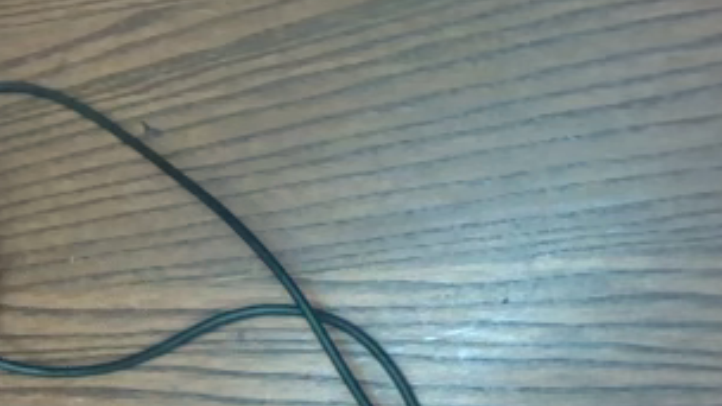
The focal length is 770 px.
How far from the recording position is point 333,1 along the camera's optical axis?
12.37 inches

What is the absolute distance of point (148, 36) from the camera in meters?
0.32

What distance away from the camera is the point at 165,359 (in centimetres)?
28.7

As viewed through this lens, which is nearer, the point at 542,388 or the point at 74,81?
the point at 542,388

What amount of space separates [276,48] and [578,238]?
13.8 centimetres

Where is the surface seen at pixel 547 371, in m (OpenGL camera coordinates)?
(0.062, -0.057, -0.265)

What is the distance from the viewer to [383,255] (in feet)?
0.93

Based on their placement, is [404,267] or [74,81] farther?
[74,81]

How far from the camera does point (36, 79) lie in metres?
0.33

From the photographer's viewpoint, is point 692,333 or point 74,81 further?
point 74,81

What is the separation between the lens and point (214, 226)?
29.8 cm

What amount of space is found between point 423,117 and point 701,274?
4.32 inches

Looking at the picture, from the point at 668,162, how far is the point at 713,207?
2.1 centimetres

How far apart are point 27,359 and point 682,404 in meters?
0.24

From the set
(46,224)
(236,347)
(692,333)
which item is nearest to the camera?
(692,333)

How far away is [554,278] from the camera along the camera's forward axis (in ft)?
0.90

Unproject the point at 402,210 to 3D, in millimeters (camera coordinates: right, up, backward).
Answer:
(15, -3, -288)

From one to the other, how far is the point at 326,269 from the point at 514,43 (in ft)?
0.36

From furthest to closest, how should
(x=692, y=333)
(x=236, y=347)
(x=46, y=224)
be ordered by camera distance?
(x=46, y=224), (x=236, y=347), (x=692, y=333)

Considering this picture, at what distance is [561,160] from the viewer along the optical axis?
283 millimetres

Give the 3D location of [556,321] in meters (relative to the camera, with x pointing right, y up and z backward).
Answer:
(0.066, -0.041, -0.269)

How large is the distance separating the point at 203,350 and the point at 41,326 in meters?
0.07

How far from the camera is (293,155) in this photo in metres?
0.30
